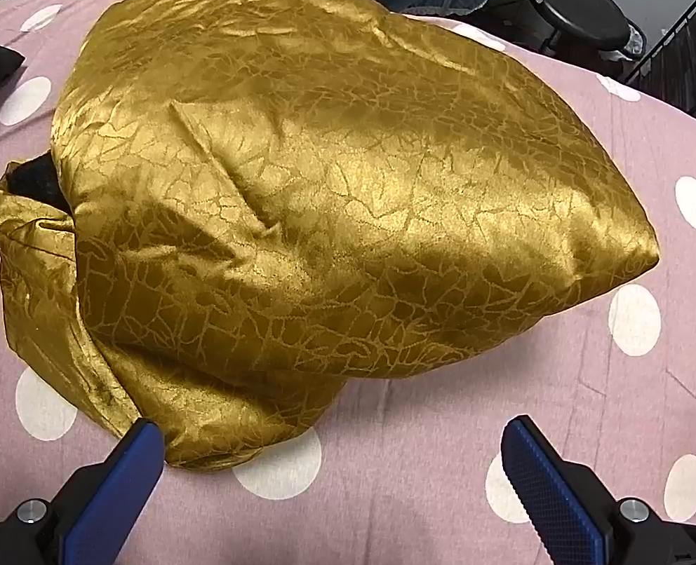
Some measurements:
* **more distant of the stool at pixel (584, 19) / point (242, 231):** The stool at pixel (584, 19)
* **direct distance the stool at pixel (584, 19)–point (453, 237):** 107.0 cm
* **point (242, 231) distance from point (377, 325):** 7.1 cm
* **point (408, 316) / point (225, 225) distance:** 8.9 cm
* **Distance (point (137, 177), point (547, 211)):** 18.5 cm
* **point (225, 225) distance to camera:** 17.6 cm
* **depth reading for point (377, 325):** 18.9 cm
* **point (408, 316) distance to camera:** 19.0 cm
